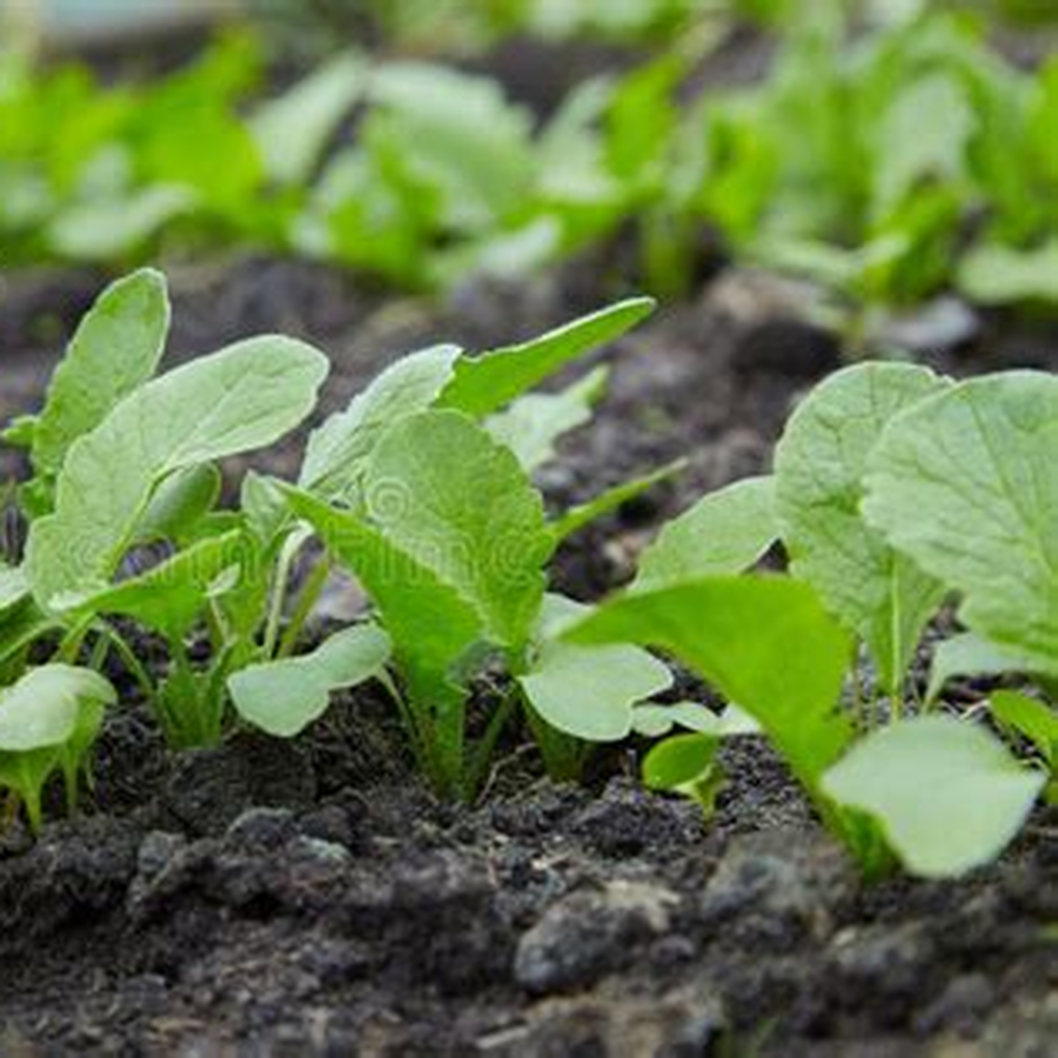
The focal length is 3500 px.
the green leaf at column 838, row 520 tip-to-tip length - 4.5 cm
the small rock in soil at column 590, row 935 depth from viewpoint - 46.3 cm
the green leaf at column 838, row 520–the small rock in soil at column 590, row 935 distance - 7.0 cm
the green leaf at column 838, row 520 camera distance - 48.5 cm
